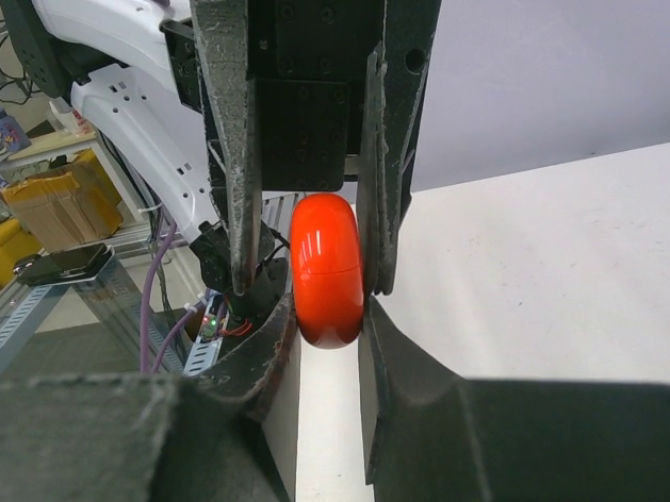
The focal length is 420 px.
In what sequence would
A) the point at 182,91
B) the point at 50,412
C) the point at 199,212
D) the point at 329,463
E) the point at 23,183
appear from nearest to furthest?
the point at 50,412
the point at 182,91
the point at 329,463
the point at 199,212
the point at 23,183

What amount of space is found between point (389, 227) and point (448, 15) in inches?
24.40

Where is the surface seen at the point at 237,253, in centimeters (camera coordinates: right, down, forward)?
(-3.0, 0.1, 12.5)

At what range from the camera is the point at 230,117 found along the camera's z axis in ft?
0.436

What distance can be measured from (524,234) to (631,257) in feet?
0.399

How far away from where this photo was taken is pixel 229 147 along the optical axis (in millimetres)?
131

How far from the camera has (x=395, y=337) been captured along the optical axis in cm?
10.2

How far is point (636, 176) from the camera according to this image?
0.596 meters

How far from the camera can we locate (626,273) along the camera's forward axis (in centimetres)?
45.7

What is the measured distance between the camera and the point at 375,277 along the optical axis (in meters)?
0.129

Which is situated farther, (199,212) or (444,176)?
(444,176)

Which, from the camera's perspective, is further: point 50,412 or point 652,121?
point 652,121

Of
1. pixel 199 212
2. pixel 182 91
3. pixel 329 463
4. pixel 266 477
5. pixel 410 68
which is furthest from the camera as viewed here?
pixel 199 212

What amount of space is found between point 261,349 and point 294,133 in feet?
0.357

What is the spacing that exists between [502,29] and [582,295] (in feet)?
1.405

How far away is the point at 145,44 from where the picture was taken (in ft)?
1.018

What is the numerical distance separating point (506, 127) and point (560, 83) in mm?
103

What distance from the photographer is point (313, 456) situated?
37.4 centimetres

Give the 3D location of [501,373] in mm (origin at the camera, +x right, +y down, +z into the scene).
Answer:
(160, 119, 397)

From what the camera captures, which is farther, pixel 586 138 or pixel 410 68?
pixel 586 138

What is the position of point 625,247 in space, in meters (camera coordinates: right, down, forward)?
(0.348, -0.004, 0.490)

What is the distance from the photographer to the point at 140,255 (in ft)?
2.711

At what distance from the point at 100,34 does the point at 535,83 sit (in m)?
0.630
